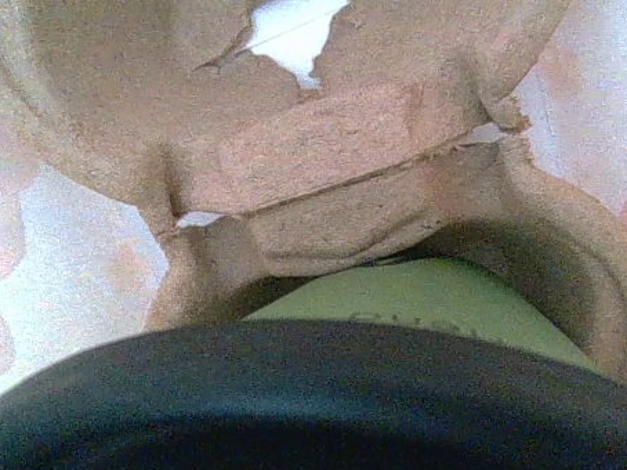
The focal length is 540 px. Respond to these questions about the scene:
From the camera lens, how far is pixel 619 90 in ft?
0.405

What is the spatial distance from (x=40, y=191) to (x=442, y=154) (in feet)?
0.341

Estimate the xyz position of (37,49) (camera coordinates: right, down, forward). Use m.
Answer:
(-0.049, -0.033, 0.102)

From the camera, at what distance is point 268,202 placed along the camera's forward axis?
0.097 meters

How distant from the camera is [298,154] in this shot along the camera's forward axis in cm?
9.6

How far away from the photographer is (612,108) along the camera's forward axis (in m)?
0.125

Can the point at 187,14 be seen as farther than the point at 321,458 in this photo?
Yes

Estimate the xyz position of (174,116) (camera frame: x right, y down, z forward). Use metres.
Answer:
(-0.028, -0.024, 0.112)

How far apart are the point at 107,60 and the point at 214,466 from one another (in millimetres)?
88

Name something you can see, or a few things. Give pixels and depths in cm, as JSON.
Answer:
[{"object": "takeout coffee", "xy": [318, 459], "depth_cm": 5.2}, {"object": "pulp carrier", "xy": [318, 143], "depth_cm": 9.5}]

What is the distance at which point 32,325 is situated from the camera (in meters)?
0.155

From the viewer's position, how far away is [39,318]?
154mm

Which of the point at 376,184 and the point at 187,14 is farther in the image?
the point at 187,14

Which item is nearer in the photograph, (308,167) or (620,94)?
(308,167)

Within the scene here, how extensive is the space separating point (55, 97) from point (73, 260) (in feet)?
0.190

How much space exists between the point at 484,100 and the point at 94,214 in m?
0.101

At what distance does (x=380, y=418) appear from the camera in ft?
0.167

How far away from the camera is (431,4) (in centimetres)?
11.2
